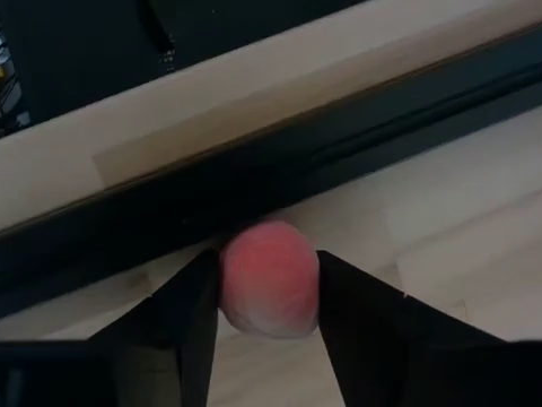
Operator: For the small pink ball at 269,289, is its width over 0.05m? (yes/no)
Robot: No
